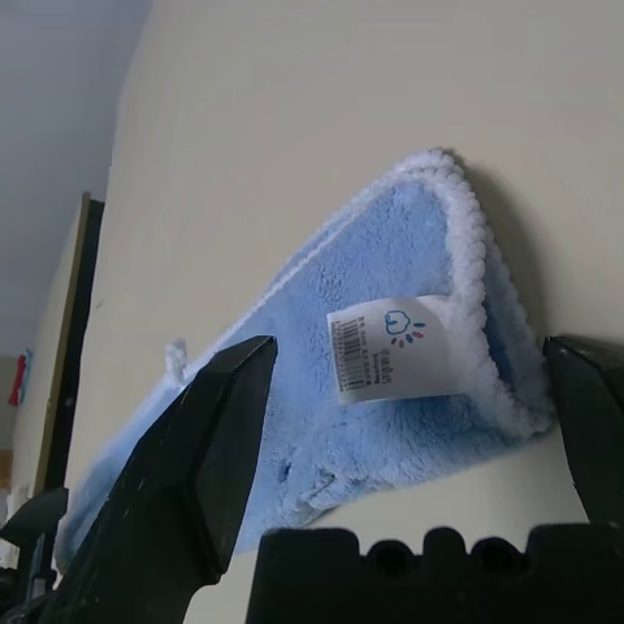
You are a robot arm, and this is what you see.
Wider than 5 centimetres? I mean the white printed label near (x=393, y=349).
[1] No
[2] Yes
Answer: 1
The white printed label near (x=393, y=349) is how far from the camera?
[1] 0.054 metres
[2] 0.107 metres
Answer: 2
